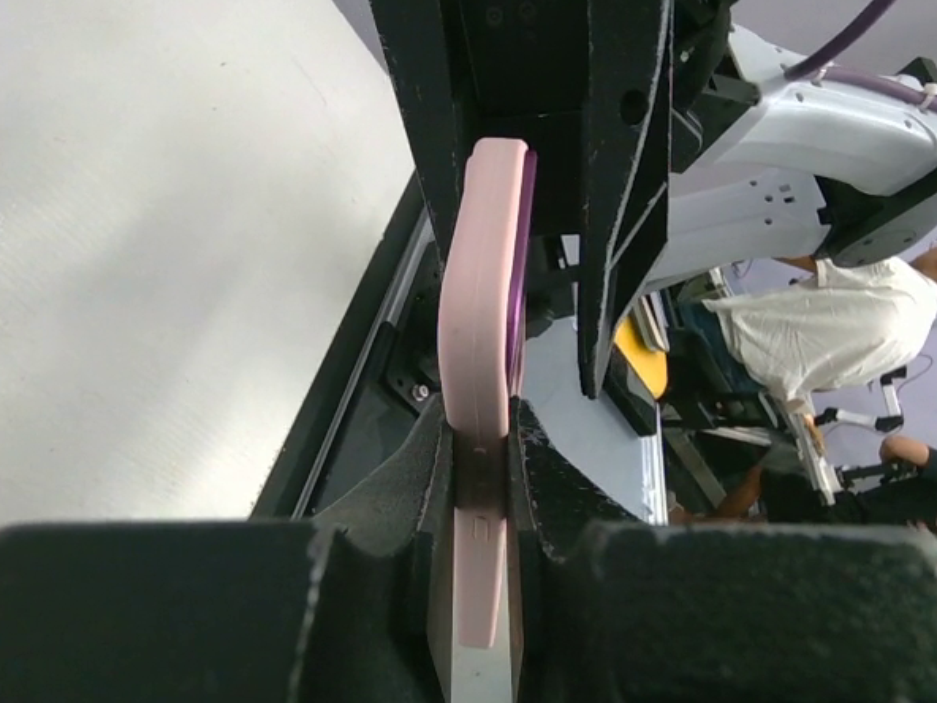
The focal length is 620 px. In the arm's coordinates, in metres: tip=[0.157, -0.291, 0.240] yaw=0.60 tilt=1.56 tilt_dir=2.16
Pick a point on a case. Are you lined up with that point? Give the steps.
Case: at (483, 266)
Going straight down, the gripper lands at: (34, 579)
Error right in the image ≈ -0.039 m, ignoring height (the point only appears right of the landing spot because of the viewpoint)
Error up in the image ≈ -0.001 m
Image right, in the arm's axes = (cos(yaw), sin(yaw)) = (cos(0.60), sin(0.60)) = (0.825, 0.565)
Image up, in the arm's axes = (-sin(yaw), cos(yaw)) = (-0.565, 0.825)
Move = error right × image right + error up × image up = -0.039 × (0.825, 0.565) + (-0.001) × (-0.565, 0.825) = (-0.032, -0.023) m
Target = tip + move = (0.157, -0.291) + (-0.032, -0.023) = (0.125, -0.314) m
Length of the move = √((-0.032)² + (-0.023)²) = 0.039 m
Lined up (within 0.02 m)? 0.039 ≥ 0.02, so no
